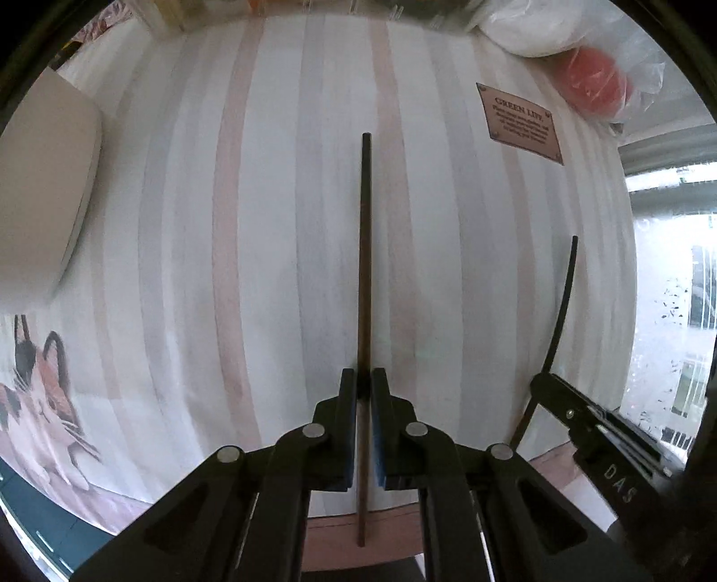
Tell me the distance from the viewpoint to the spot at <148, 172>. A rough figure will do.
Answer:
approximately 9 cm
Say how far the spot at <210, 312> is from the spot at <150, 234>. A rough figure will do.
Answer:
approximately 5 cm
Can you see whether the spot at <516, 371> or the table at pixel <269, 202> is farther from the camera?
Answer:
the spot at <516, 371>
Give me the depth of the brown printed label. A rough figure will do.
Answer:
approximately 13 cm
